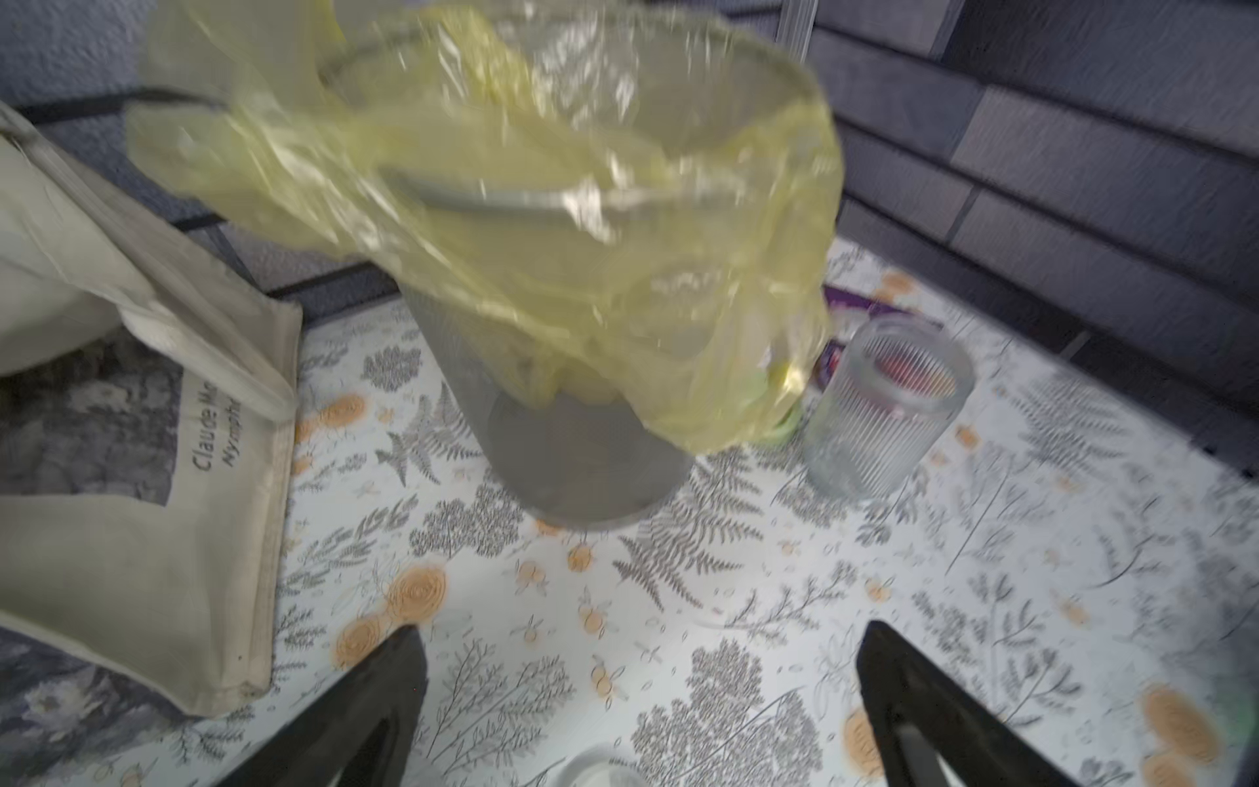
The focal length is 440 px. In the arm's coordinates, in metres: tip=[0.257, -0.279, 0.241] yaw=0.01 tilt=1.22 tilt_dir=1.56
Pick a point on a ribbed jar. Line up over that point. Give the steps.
Ribbed jar: at (884, 410)
Where the gripper would land: (624, 762)
Gap right in the image: about 0.166 m
Gap up in the image: about 0.158 m
Image right, in the arm's axes = (cos(yaw), sin(yaw)) = (cos(0.01), sin(0.01)) = (1.000, 0.010)
Image up, in the arm's axes = (-sin(yaw), cos(yaw)) = (-0.010, 1.000)
Move = gap right * image right + gap up * image up = 0.166 * (1.000, 0.010) + 0.158 * (-0.010, 1.000) = (0.164, 0.160) m
New position = tip + move = (0.257, -0.279) + (0.164, 0.160) = (0.421, -0.119) m
Distance to move = sqrt(0.164^2 + 0.160^2) = 0.229 m
Lined up before the move (within 0.02 m)? 0.229 >= 0.02, so no
